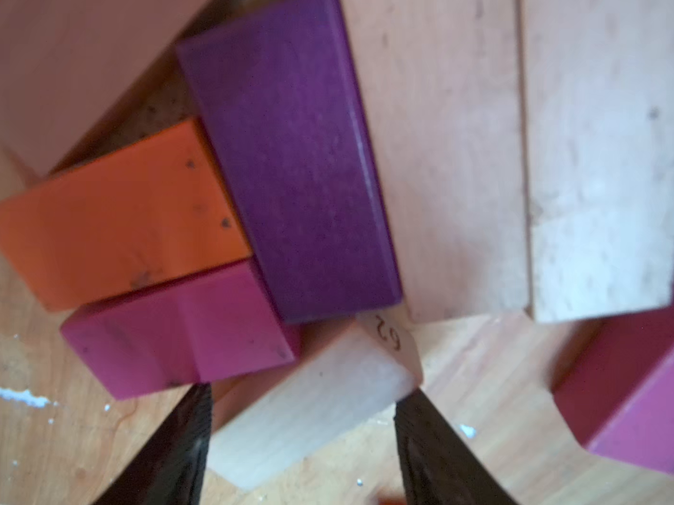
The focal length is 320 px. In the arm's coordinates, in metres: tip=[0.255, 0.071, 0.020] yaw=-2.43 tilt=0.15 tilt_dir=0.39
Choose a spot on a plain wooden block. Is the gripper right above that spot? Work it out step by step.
Plain wooden block: at (302, 408)
Where the gripper would land: (308, 399)
Error right in the picture ≈ -0.001 m
Error up in the picture ≈ 0.007 m, ignoring height (the point only appears below the landing spot because of the viewpoint)
Picture right, in the arm's axes = (cos(yaw), sin(yaw)) = (cos(-2.43), sin(-2.43)) = (-0.757, -0.653)
Picture up, in the arm's axes = (-sin(yaw), cos(yaw)) = (0.653, -0.757)
Move = error right × picture right + error up × picture up = -0.001 × (-0.757, -0.653) + 0.007 × (0.653, -0.757) = (0.005, -0.005) m
New position = tip + move = (0.255, 0.071) + (0.005, -0.005) = (0.260, 0.066) m
Distance to move = √(0.005² + (-0.005)²) = 0.007 m
Lined up (within 0.02 m)? 0.007 < 0.02, so yes
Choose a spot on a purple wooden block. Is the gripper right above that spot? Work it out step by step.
Purple wooden block: at (288, 150)
Where the gripper would land: (308, 399)
Error right in the picture ≈ -0.003 m
Error up in the picture ≈ 0.071 m
Picture right, in the arm's axes = (cos(yaw), sin(yaw)) = (cos(-2.43), sin(-2.43)) = (-0.757, -0.653)
Picture up, in the arm's axes = (-sin(yaw), cos(yaw)) = (0.653, -0.757)
Move = error right × picture right + error up × picture up = -0.003 × (-0.757, -0.653) + 0.071 × (0.653, -0.757) = (0.049, -0.052) m
New position = tip + move = (0.255, 0.071) + (0.049, -0.052) = (0.304, 0.019) m
Distance to move = √(0.049² + (-0.052)²) = 0.071 m
Lined up (within 0.02 m)? 0.071 ≥ 0.02, so no
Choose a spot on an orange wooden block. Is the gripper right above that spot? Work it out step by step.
Orange wooden block: at (115, 214)
Where the gripper would land: (308, 399)
Error right in the picture ≈ -0.042 m
Error up in the picture ≈ 0.056 m
Picture right, in the arm's axes = (cos(yaw), sin(yaw)) = (cos(-2.43), sin(-2.43)) = (-0.757, -0.653)
Picture up, in the arm's axes = (-sin(yaw), cos(yaw)) = (0.653, -0.757)
Move = error right × picture right + error up × picture up = -0.042 × (-0.757, -0.653) + 0.056 × (0.653, -0.757) = (0.068, -0.015) m
New position = tip + move = (0.255, 0.071) + (0.068, -0.015) = (0.323, 0.056) m
Distance to move = √(0.068² + (-0.015)²) = 0.070 m
Lined up (within 0.02 m)? 0.070 ≥ 0.02, so no
